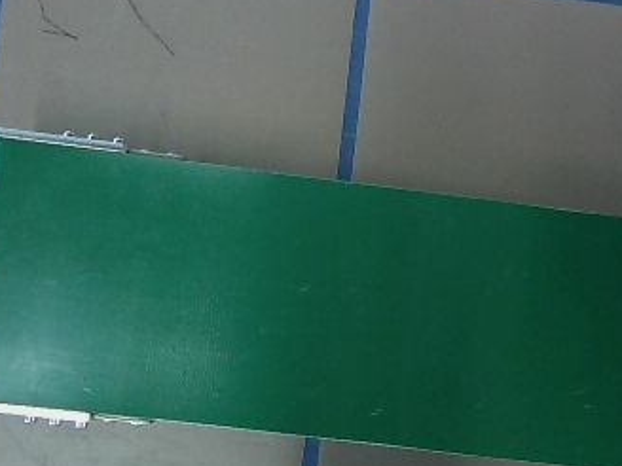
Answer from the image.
I need the depth offset of the surface at (577, 125) relative to the surface at (184, 196), please. Use millimetres.
96
What depth does the camera see the surface at (211, 340) at (millimetres)?
496
please estimate depth for the surface at (129, 328)
Use millimetres.
494
Quick check: how far is the surface at (571, 233) from the surface at (577, 125) (millimetres)?
114
Is the separation between the surface at (175, 190) and the camera under 1000 millimeters?
yes
distance from camera to the surface at (571, 233) (millimetres)?
518
